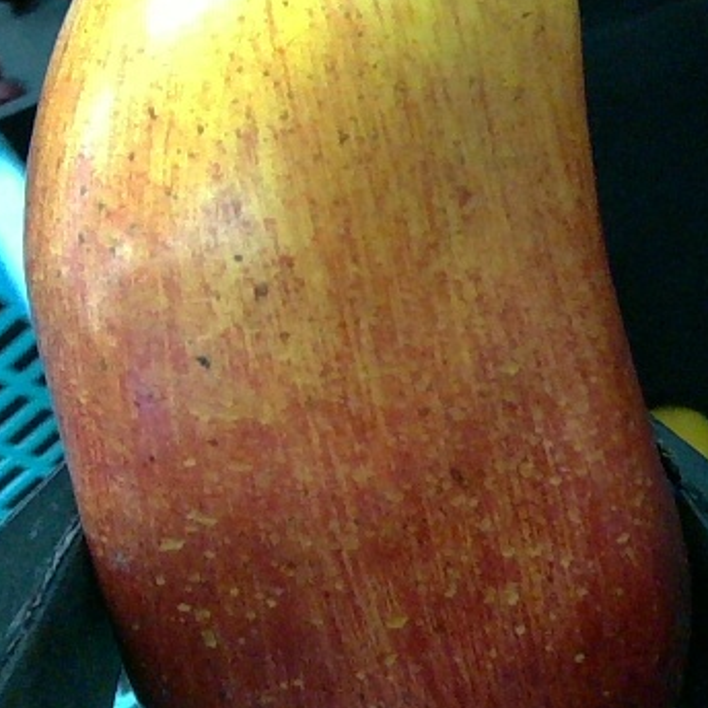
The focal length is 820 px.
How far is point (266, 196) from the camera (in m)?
0.062
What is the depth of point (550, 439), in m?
0.065
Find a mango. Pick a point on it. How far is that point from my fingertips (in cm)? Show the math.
Where the fingertips would meet: at (383, 441), depth: about 10.0 cm
Mango: at (340, 268), depth: about 6.2 cm
Ahead = object depth - fingertip depth = 6.2 - 10.0 = -3.8 cm
Right of the fingertips: about -0.6 cm
Down from the fingertips: about -2.2 cm
Distance = sqrt(ahead^2 + right^2 + down^2) = sqrt((-3.8)^2 + (-0.6)^2 + (-2.2)^2) = 4.4 cm
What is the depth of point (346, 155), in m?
0.062
